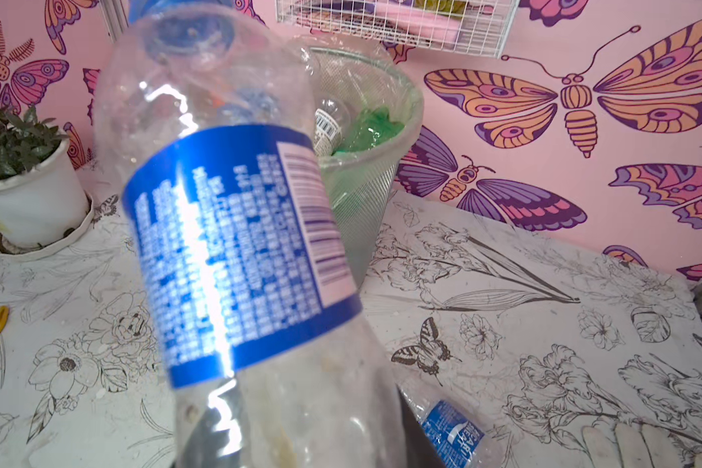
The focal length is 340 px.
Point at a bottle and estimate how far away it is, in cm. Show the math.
Pixel: (231, 100)
Endpoints: (137, 254), (329, 208)
Size in the image = sqrt((329 - 137)^2 + (254 - 208)^2) = 197 px
Physical size: about 4.1 cm
Distance = focal length * physical size / size in the image = 340 * 4.1 / 197 = 7.1 cm
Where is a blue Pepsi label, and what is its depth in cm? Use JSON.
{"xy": [248, 276], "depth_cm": 6.1}
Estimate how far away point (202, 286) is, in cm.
6.1
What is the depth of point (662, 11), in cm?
39.8
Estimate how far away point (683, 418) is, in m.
0.403
